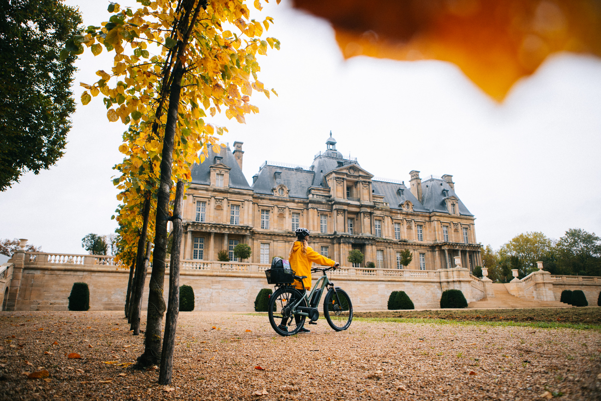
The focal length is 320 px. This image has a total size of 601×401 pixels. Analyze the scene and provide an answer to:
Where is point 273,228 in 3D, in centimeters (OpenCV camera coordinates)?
(-284, 288, 3362)

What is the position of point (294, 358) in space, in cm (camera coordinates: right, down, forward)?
(-7, 182, 372)

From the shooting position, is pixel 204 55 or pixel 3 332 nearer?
pixel 204 55

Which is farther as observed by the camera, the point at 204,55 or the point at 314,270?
the point at 314,270

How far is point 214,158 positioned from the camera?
32188 mm

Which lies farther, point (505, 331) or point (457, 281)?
point (457, 281)

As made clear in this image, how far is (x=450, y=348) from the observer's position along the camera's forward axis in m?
4.18

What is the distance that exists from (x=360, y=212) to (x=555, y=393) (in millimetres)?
35191

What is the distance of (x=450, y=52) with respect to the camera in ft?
7.10

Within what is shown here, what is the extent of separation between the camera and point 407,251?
34.5 m

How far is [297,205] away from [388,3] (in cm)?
3318

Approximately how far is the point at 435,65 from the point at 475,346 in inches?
147

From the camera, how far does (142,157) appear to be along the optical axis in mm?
4664

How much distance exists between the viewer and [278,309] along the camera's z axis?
20.5 m

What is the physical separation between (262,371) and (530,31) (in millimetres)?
3431

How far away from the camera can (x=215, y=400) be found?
2418 millimetres

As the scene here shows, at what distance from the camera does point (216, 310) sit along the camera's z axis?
19188 millimetres

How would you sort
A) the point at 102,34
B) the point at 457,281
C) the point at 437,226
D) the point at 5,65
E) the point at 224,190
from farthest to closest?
the point at 437,226, the point at 224,190, the point at 457,281, the point at 5,65, the point at 102,34

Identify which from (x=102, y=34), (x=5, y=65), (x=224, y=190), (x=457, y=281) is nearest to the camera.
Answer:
(x=102, y=34)

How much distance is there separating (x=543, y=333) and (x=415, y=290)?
2030 centimetres

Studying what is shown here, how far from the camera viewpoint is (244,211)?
31.9m

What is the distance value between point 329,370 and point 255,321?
6.07m

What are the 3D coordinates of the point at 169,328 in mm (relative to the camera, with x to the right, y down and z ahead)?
(-1202, 1177, 2963)
